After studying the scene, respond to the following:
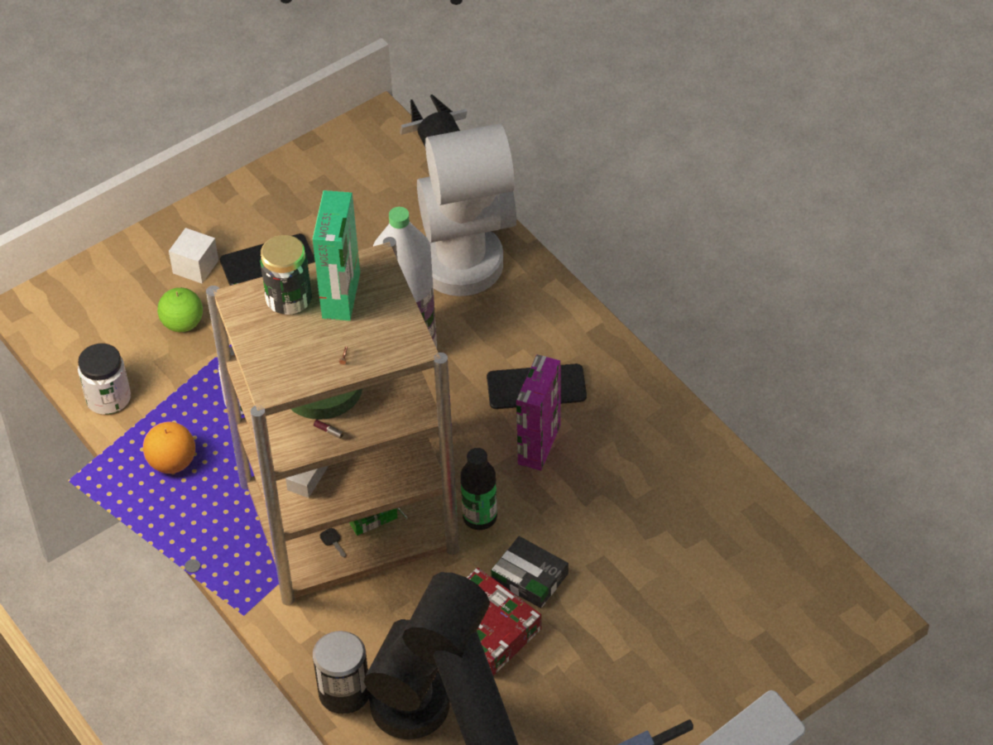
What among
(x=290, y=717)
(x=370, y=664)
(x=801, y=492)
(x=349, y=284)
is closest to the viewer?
(x=349, y=284)

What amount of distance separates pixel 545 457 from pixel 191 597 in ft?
3.311

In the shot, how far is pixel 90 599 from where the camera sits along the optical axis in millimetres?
4430

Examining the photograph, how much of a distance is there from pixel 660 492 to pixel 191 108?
1.947m

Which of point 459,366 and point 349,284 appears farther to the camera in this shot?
point 459,366

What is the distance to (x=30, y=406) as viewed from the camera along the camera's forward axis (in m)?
4.161

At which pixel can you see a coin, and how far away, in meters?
(192, 565), 3.590 meters

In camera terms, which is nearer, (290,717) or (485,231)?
(485,231)

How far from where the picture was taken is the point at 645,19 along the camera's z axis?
5.353 m

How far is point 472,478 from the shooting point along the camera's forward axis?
11.592ft

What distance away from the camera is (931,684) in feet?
14.037

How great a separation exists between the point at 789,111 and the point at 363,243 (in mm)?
1492

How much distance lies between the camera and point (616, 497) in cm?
365.4

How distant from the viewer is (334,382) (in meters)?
3.226

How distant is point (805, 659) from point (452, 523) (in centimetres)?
54.4

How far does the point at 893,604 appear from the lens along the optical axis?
3.523 metres

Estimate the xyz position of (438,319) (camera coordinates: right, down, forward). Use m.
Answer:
(-0.092, -0.084, 3.878)

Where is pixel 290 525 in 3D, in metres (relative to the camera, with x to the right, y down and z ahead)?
(-0.292, 0.216, 3.437)
